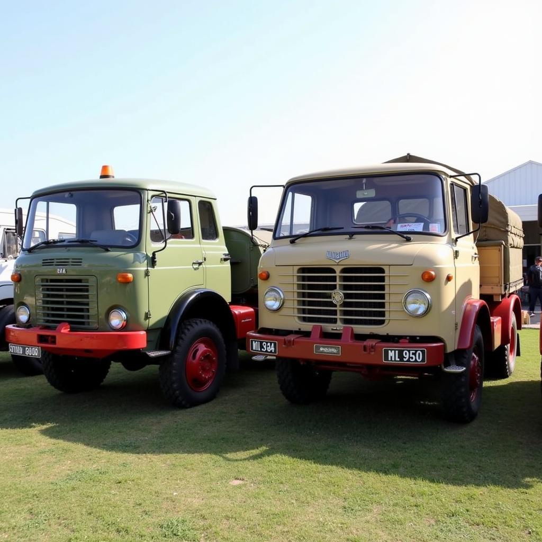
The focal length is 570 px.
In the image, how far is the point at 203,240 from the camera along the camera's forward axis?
7164 millimetres

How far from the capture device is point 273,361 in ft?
30.0

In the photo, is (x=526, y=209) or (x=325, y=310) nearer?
(x=325, y=310)

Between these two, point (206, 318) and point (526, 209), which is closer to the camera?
point (206, 318)

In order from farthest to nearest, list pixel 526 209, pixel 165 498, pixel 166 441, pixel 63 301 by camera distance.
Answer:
pixel 526 209 > pixel 63 301 > pixel 166 441 > pixel 165 498

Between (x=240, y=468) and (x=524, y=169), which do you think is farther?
(x=524, y=169)

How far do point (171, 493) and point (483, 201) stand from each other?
3.79 meters

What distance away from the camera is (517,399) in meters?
6.64

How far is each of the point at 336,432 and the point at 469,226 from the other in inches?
110

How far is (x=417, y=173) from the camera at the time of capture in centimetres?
566

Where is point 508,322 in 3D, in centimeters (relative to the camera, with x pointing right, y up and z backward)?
(293, -63, -700)

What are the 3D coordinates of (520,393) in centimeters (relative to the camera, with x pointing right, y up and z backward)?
(306, -150, -698)

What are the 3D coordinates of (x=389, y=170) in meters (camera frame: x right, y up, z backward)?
(1.20, 1.02, -5.74)

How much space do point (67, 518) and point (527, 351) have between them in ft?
28.9

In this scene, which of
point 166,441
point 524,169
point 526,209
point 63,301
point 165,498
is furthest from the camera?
point 524,169

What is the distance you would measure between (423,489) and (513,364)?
15.9 ft

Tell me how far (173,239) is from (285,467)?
307cm

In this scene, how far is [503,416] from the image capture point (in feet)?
19.5

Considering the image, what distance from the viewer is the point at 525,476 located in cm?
435

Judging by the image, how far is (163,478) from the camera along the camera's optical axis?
4.45 metres

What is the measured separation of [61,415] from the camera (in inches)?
251

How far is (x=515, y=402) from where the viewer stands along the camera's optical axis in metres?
6.52

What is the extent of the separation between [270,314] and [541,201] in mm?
2871
